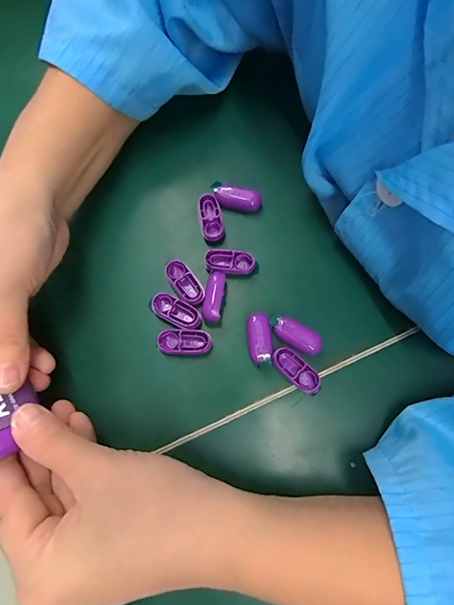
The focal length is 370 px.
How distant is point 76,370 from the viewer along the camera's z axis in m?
0.25

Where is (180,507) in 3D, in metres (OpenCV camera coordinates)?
(-0.019, 0.087, 0.160)

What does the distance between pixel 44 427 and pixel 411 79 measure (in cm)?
24.4

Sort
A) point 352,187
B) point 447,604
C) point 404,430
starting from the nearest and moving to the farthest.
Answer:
point 447,604 → point 404,430 → point 352,187

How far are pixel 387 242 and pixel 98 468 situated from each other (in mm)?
192

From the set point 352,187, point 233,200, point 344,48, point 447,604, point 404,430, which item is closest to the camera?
point 447,604

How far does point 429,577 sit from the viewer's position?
0.14 m

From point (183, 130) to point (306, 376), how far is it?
209 mm

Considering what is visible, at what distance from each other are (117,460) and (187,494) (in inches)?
1.35

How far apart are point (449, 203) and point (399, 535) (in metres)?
0.14

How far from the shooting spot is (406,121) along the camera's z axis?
19.2 cm

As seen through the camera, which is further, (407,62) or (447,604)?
(407,62)

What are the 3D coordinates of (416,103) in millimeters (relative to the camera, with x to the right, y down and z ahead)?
(97, -102, 185)

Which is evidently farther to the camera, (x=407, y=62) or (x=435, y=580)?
(x=407, y=62)

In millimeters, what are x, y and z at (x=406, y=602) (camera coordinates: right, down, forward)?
(72, 120, 145)

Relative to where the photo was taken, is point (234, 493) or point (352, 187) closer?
point (234, 493)

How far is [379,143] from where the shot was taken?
0.20 m

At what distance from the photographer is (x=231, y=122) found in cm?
29.6

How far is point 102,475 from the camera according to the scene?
0.534 feet

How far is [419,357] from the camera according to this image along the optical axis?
0.793 ft

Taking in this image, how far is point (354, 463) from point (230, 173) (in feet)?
0.74

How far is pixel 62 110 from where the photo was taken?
222 mm

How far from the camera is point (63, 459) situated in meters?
0.17
